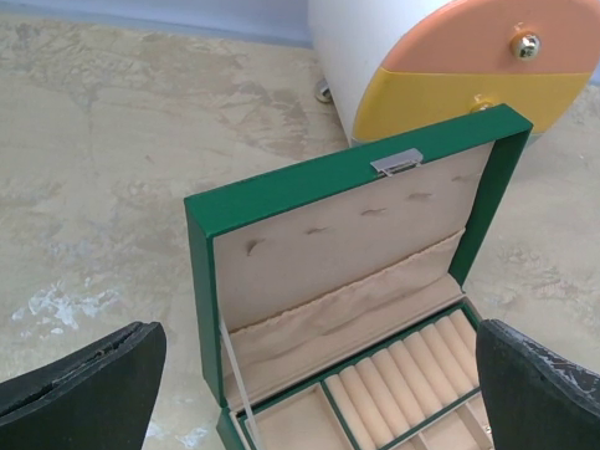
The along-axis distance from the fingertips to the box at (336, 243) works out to fifteen centimetres.
